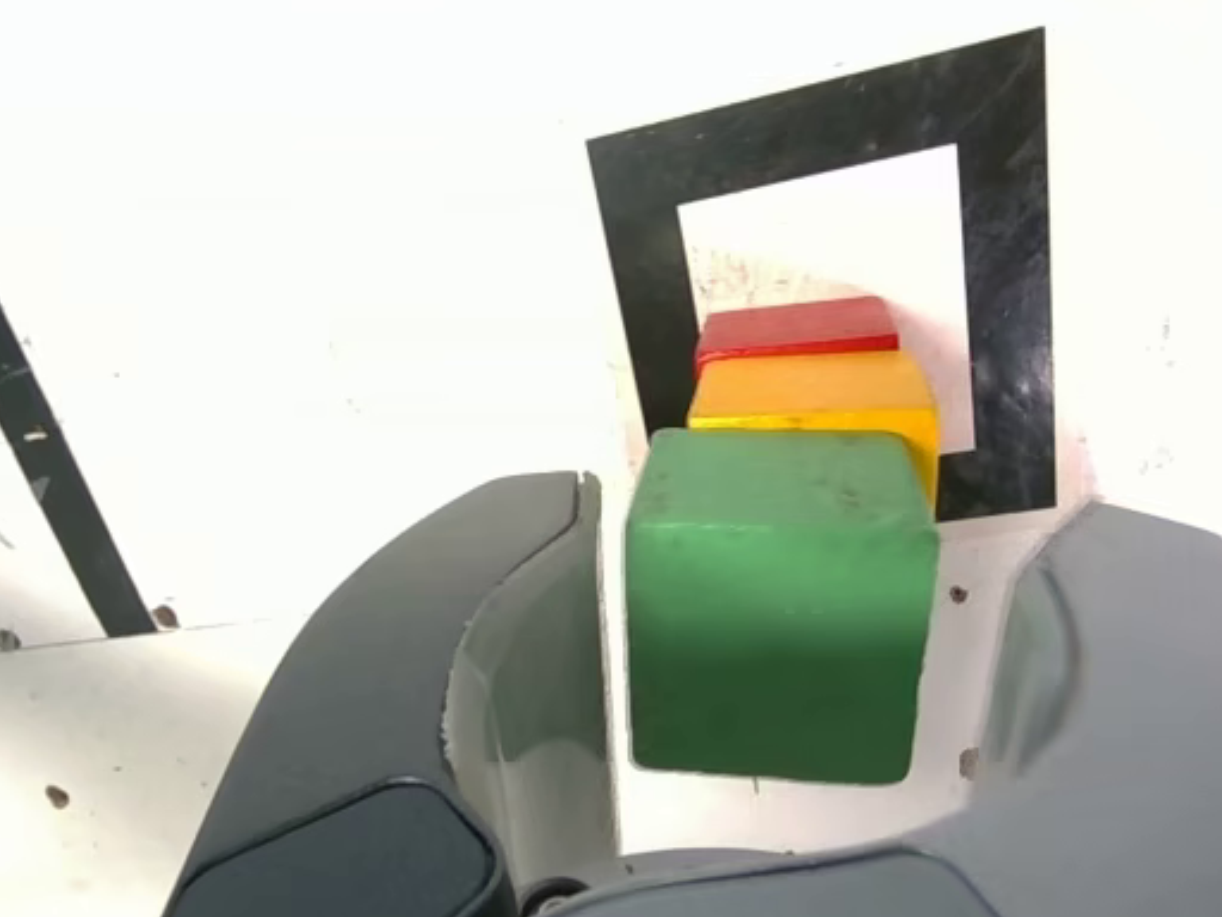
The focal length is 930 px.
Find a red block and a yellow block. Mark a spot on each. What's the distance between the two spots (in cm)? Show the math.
Red block: at (822, 325), depth ≈ 19.5 cm
Yellow block: at (860, 390), depth ≈ 15.8 cm
Offset in the image plane ≈ 2.1 cm
Depth offset = 19.5 − 15.8 = 3.7 cm
Total distance = √(offset in the image plane² + depth offset²) = √(2.1² + 3.7²) = 4.3 cm
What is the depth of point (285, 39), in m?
0.214
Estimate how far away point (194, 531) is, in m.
0.279
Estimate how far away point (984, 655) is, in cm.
25.1
